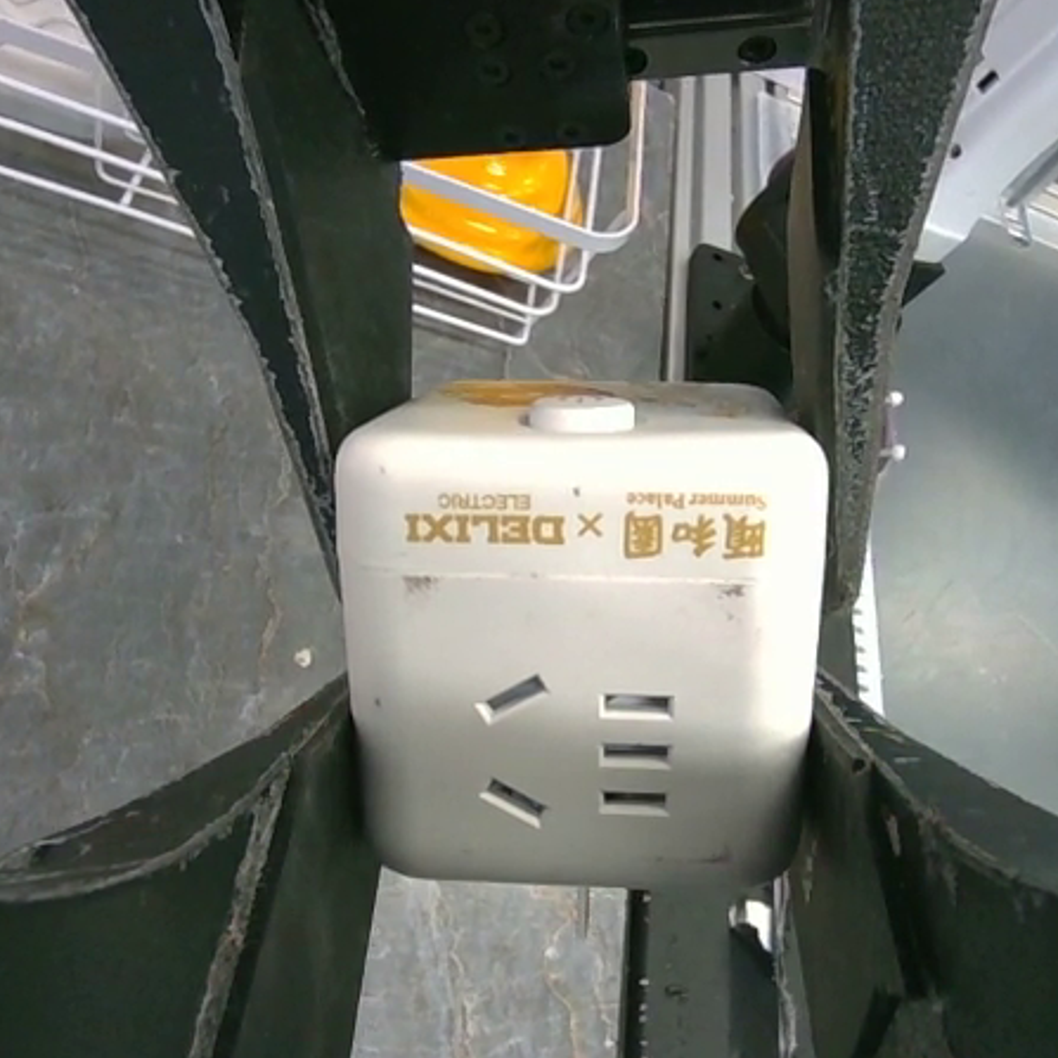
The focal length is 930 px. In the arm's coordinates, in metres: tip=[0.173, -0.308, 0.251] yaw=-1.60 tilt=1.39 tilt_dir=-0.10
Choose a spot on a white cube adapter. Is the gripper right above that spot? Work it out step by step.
White cube adapter: at (585, 562)
Going straight down, the gripper lands at: (585, 669)
Offset right in the image ≈ -0.016 m
Offset up in the image ≈ -0.007 m, after correcting for the viewing angle (in raw pixels, the point is above the landing spot)
Image right, in the arm's axes = (cos(yaw), sin(yaw)) = (cos(-1.60), sin(-1.60)) = (-0.029, -1.000)
Image up, in the arm's axes = (-sin(yaw), cos(yaw)) = (1.000, -0.029)
Move = offset right × image right + offset up × image up = -0.016 × (-0.029, -1.000) + (-0.007) × (1.000, -0.029) = (-0.007, 0.016) m
Target = tip + move = (0.173, -0.308) + (-0.007, 0.016) = (0.166, -0.292) m
Length of the move = √((-0.007)² + 0.016²) = 0.017 m
Lined up (within 0.02 m)? 0.017 < 0.02, so yes
